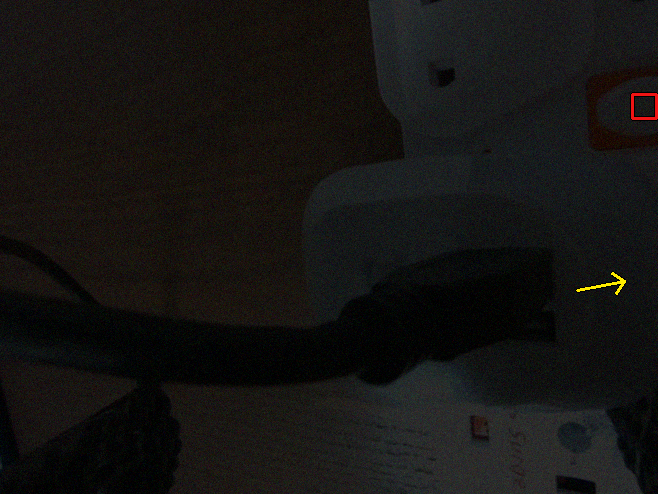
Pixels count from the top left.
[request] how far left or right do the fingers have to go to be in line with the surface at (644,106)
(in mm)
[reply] 53 mm right
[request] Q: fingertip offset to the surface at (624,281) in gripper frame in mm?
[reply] 37 mm right, 39 mm up and 15 mm back
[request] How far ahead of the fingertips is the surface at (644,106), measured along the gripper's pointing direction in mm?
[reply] approximately 19 mm
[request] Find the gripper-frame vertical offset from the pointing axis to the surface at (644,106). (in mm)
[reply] 60 mm up
